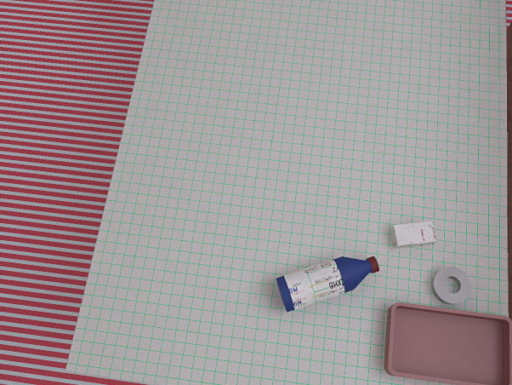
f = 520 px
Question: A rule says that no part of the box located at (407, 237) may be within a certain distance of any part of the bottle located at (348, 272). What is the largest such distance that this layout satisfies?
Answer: 5.3 cm

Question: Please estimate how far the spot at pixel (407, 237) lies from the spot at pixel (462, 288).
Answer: 13.6 cm

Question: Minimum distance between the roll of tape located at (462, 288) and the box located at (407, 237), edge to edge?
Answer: 5.0 cm

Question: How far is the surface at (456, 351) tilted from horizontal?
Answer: 0 deg

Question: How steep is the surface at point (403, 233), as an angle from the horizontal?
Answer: 0 deg

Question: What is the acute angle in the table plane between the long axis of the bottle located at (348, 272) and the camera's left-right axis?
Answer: 18 deg

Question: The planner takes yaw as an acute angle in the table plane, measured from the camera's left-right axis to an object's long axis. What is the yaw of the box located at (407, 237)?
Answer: 5 deg

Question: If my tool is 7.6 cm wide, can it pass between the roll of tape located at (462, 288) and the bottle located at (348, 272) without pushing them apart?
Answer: yep

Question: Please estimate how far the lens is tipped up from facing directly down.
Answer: 19 deg

